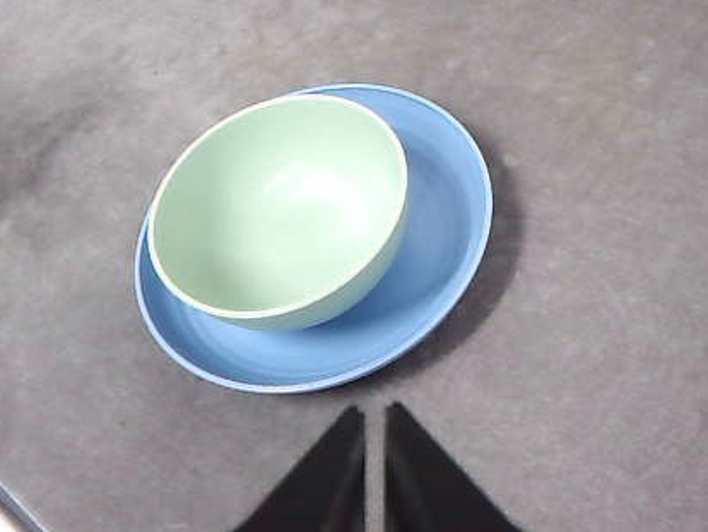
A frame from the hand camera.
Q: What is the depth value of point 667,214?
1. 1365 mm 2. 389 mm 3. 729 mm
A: 2
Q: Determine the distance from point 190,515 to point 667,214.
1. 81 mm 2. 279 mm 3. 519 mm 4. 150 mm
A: 2
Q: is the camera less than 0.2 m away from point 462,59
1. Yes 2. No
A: 2
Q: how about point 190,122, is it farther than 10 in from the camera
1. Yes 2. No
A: 1
